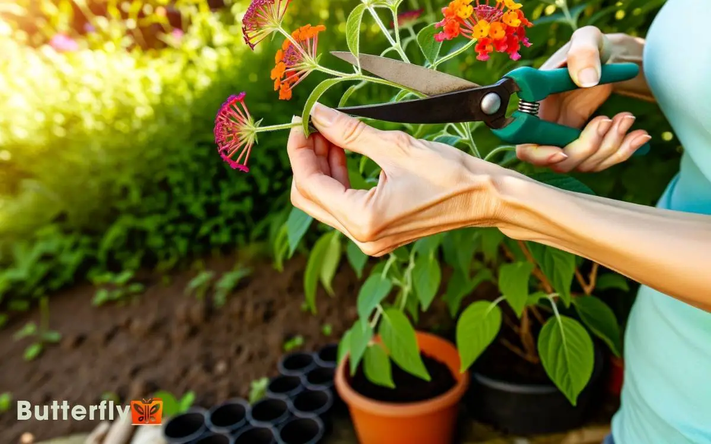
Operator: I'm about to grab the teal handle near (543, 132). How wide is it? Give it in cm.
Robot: 1.7 centimetres
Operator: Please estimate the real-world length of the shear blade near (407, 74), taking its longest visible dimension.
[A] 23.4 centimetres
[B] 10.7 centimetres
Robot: B
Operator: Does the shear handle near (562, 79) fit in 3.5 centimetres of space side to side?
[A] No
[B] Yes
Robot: B
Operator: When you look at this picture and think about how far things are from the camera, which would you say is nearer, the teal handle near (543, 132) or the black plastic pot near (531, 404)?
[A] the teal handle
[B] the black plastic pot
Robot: A
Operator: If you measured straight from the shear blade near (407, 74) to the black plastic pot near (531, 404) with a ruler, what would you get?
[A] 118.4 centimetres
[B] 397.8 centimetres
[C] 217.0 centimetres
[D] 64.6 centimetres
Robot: D
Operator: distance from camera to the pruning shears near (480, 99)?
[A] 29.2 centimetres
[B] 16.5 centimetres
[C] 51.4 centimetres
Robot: C
